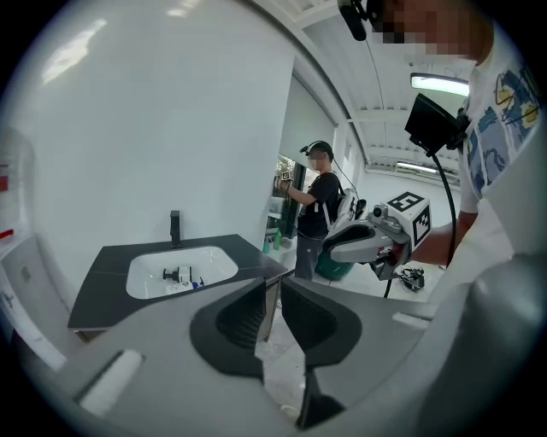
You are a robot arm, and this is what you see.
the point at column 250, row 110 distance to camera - 0.69 meters
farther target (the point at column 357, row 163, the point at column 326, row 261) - the point at column 357, row 163
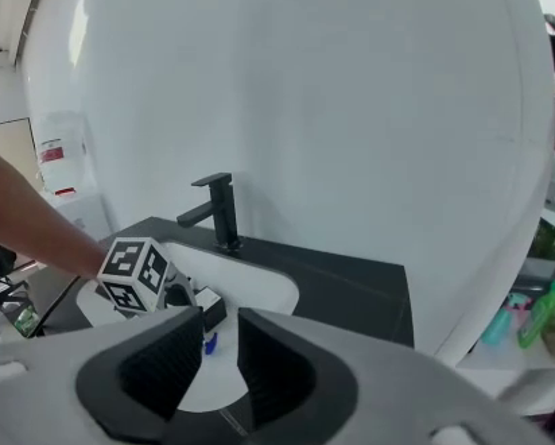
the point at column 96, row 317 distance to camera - 0.27 meters
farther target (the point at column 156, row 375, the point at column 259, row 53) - the point at column 259, row 53
